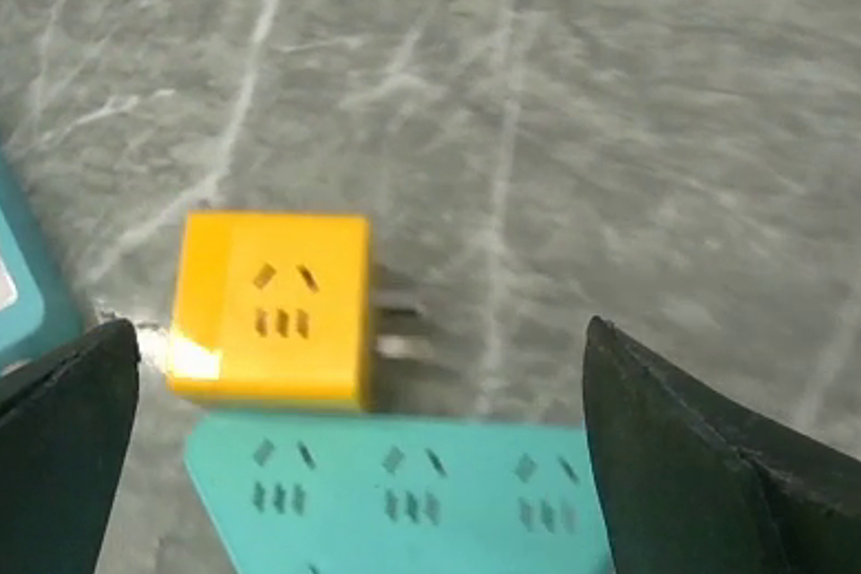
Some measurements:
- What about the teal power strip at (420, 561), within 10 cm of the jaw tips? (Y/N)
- N
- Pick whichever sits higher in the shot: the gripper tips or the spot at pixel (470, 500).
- the gripper tips
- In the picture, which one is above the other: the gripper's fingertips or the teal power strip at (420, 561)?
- the gripper's fingertips
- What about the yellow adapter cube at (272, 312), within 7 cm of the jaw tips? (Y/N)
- N
